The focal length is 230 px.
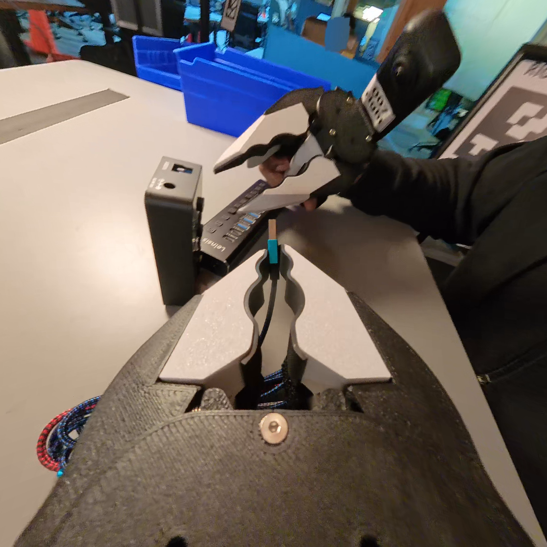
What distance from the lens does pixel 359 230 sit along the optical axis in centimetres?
34.3

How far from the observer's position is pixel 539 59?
46.5cm

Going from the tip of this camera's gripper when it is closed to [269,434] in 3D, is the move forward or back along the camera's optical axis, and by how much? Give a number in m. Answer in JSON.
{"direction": "back", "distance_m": 0.100}

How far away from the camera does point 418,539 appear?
0.122ft

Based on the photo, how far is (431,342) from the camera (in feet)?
0.78

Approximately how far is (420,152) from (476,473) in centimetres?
484.8

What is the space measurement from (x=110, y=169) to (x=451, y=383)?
45.0 cm

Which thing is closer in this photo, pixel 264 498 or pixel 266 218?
pixel 264 498

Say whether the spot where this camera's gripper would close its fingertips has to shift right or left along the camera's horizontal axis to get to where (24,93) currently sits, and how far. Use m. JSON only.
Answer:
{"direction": "left", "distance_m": 0.402}

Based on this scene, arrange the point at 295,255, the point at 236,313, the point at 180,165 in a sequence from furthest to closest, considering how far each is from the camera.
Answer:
the point at 180,165 > the point at 295,255 > the point at 236,313

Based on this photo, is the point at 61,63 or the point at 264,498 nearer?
the point at 264,498

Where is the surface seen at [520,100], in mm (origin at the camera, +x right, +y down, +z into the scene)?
(525, -367, 487)

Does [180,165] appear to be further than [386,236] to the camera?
No

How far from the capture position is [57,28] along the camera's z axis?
3.54 meters

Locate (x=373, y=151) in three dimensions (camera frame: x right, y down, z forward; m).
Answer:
(0.099, -0.120, 0.227)

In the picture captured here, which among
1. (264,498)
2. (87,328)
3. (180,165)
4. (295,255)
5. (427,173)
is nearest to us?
(264,498)

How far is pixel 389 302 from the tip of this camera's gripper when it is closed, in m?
0.18

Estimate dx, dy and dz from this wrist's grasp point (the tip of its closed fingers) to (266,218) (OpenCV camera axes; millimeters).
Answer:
(-8, -51, 124)

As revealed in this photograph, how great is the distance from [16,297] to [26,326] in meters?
0.03

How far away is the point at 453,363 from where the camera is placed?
0.23m

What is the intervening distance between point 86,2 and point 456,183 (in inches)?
97.98

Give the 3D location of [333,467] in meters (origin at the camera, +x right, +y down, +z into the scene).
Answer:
(0.012, 0.038, 0.045)

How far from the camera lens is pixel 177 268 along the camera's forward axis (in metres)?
0.16

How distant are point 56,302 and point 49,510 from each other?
183 mm

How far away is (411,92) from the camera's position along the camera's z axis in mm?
170

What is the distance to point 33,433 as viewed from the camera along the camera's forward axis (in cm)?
12.7

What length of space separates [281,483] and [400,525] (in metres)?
0.02
